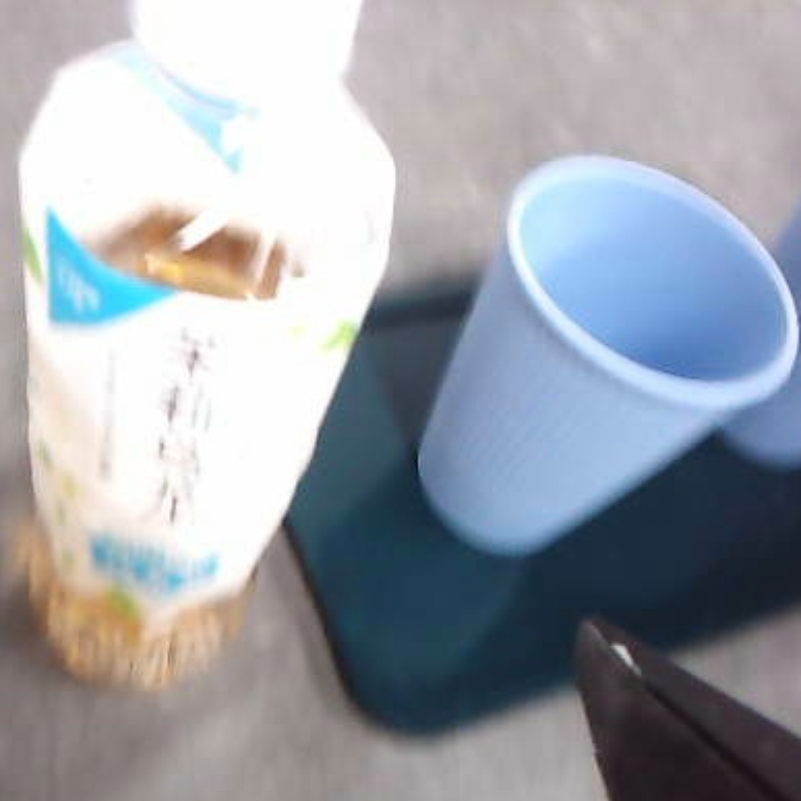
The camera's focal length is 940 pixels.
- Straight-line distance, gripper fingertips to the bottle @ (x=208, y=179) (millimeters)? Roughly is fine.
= 68
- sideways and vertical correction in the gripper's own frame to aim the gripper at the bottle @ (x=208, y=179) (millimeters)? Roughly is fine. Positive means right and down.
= [-11, -57]
